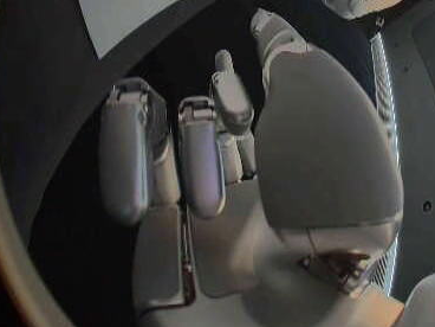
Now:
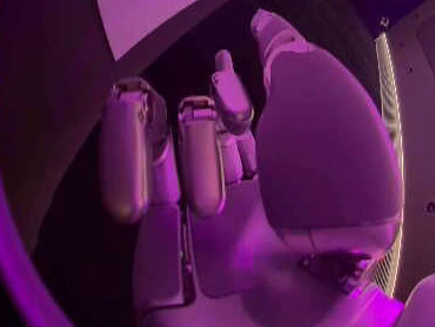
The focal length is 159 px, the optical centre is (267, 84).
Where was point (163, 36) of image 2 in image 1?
[150, 34]
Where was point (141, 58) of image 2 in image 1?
[126, 57]
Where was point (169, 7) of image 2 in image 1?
[154, 4]
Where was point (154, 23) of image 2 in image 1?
[138, 20]
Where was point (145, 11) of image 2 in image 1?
[128, 7]
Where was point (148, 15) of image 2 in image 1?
[131, 12]
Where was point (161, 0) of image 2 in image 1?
out of view
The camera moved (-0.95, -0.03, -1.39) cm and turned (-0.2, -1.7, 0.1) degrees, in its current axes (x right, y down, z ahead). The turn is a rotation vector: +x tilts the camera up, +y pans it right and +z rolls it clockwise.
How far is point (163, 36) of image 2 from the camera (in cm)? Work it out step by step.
In image 1: (150, 34)
Lens distortion: too large to triangulate
Depth by eye ~ 24.8 cm
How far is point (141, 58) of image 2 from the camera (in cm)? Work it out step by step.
In image 1: (126, 57)
Lens distortion: too large to triangulate
Depth by eye ~ 22.0 cm
